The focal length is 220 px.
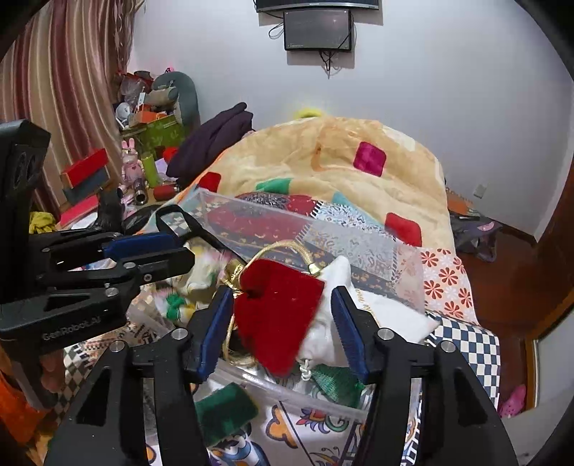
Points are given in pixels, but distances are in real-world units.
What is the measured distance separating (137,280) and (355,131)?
639 mm

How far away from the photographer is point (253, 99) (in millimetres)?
1319

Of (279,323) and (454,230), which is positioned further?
(454,230)

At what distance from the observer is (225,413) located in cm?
11.8

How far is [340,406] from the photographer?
0.092 meters

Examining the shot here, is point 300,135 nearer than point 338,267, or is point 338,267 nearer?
point 338,267

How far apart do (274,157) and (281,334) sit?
565mm

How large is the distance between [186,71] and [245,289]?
1888mm

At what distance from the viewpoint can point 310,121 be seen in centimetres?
61.5

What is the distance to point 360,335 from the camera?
8.0 cm

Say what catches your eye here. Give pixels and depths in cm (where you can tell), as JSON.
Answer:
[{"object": "red velvet pouch", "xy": [280, 312], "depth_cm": 14.8}, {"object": "gold cord", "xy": [299, 249]}, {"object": "bunched yellow quilt", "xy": [341, 172], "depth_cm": 52.4}, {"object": "cluttered table", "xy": [144, 150]}, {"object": "clear plastic box", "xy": [395, 251]}, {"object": "white drawstring pouch", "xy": [330, 323]}]

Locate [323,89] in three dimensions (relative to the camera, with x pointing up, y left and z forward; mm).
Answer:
(916, -263, 1128)

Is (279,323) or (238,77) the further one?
(238,77)

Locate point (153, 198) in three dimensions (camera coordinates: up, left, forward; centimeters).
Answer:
(17.7, 56.3, 85.8)

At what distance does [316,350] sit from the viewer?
133 mm

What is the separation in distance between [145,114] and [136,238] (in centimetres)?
156.2

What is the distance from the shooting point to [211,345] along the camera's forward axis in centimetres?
7.6

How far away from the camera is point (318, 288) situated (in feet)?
0.482
